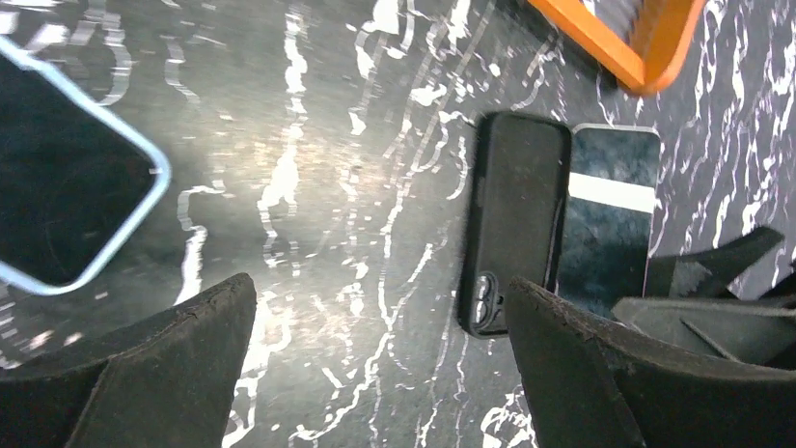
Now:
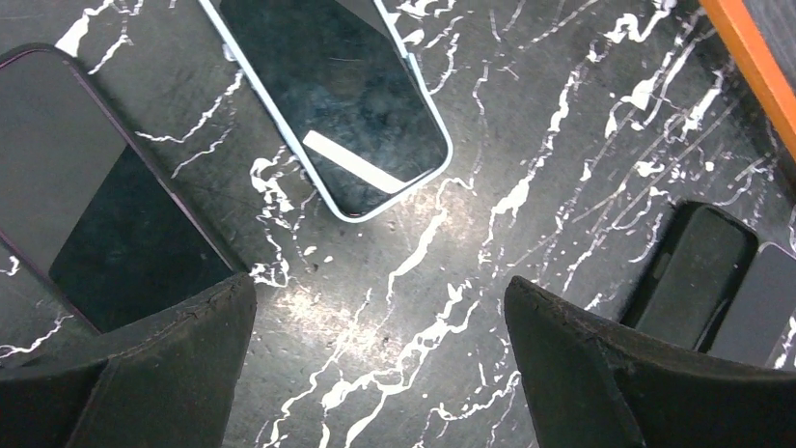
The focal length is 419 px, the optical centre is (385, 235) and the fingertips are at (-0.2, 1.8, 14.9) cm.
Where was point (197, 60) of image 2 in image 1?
out of view
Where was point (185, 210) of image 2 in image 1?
out of view
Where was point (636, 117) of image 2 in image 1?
[390, 43]
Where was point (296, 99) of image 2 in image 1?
out of view
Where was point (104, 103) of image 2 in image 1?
out of view
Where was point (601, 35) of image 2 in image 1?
out of view
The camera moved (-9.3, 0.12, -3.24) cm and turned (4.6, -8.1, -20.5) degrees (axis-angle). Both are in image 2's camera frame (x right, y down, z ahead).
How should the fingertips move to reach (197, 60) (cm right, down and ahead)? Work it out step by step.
Same point in image 1: out of view, so can't triangulate
Depth ≈ 20.1 cm
Right of the camera = (x − centre x) × depth ÷ focal length = (197 − 385) × 20.1 ÷ 419 = -9.0 cm
Down from the camera = (y − centre y) × depth ÷ focal length = (60 − 235) × 20.1 ÷ 419 = -8.4 cm
From the fingertips = (right, down, depth) − fingertips = (-9.0, -8.4, 20.1) − (-0.2, 1.8, 14.9) = (-8.8, -10.2, 5.2) cm
Between the fingers? no
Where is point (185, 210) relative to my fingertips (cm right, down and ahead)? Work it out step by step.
Same point in image 1: out of view, so can't triangulate
Depth ≈ 20.3 cm
Right of the camera = (x − centre x) × depth ÷ focal length = (185 − 385) × 20.3 ÷ 419 = -9.7 cm
Down from the camera = (y − centre y) × depth ÷ focal length = (210 − 235) × 20.3 ÷ 419 = -1.2 cm
From the fingertips = (right, down, depth) − fingertips = (-9.7, -1.2, 20.3) − (-0.2, 1.8, 14.9) = (-9.5, -3.0, 5.4) cm
Between the fingers? no
